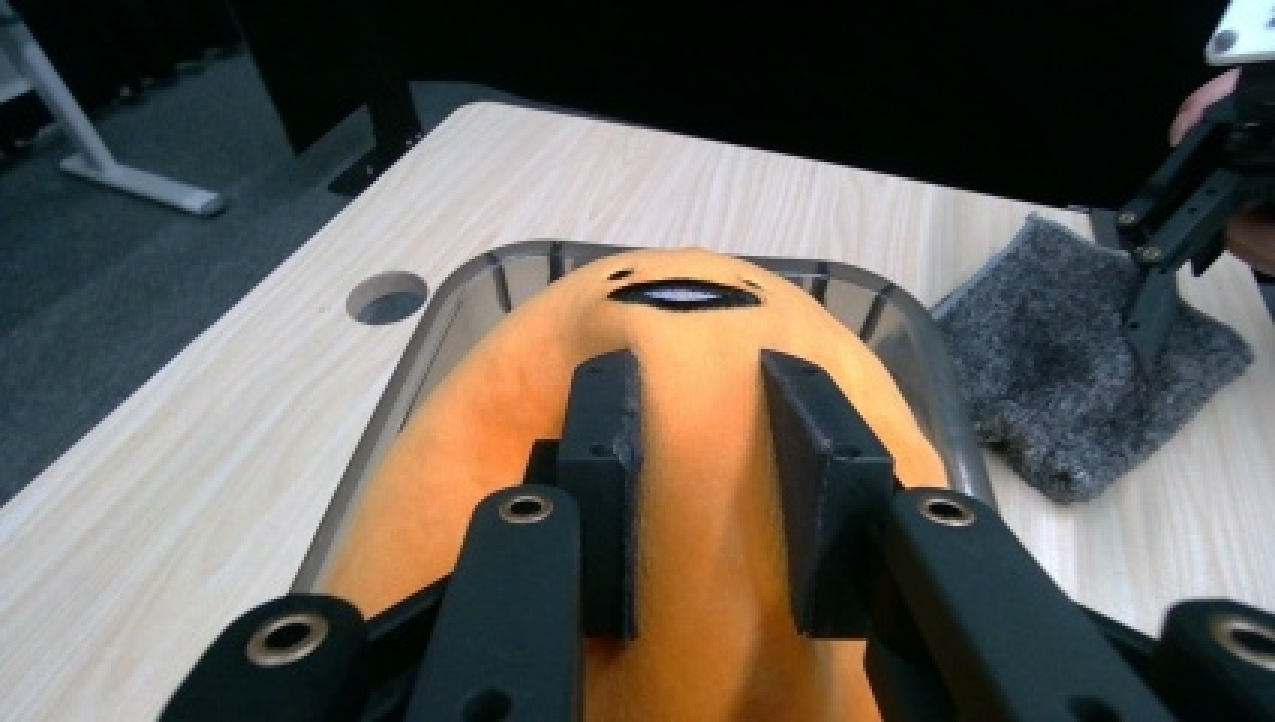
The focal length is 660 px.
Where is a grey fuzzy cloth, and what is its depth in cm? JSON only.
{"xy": [1069, 410], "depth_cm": 30.6}
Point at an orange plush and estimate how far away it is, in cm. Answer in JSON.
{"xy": [798, 684], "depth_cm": 8.2}
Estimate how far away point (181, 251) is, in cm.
148.9
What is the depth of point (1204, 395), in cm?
33.0
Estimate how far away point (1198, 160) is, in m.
0.281
